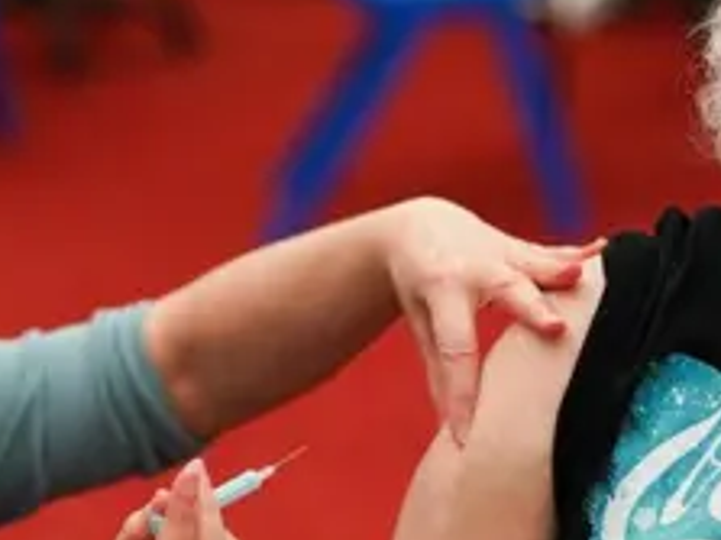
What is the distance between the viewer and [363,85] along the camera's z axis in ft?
16.2

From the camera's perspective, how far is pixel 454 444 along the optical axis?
1.66 m

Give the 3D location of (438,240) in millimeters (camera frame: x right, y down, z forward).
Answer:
(54, -20, 1720)

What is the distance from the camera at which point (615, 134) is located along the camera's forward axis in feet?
18.7

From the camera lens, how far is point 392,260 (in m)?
1.76

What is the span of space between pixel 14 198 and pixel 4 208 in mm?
74

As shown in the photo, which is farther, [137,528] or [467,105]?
[467,105]

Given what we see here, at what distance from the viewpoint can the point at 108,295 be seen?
4.67 meters

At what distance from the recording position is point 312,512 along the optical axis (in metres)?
3.67

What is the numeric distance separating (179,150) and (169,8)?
1070 millimetres

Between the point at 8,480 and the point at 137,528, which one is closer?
the point at 137,528

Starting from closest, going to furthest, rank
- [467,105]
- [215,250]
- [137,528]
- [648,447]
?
[137,528] < [648,447] < [215,250] < [467,105]

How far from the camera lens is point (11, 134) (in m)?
5.90

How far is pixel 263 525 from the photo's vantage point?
3.62m

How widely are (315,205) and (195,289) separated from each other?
3194mm

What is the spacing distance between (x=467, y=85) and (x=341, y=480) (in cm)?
258

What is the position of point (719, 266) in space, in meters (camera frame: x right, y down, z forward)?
(0.24, 0.00, 1.69)

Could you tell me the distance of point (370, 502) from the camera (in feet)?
12.1

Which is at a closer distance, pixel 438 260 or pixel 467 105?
pixel 438 260

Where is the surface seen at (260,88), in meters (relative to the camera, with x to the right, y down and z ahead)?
(-0.25, -0.46, 6.26)

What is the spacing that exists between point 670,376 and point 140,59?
5.04m

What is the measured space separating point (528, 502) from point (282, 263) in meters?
0.31

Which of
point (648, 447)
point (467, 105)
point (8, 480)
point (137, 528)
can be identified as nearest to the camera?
point (137, 528)
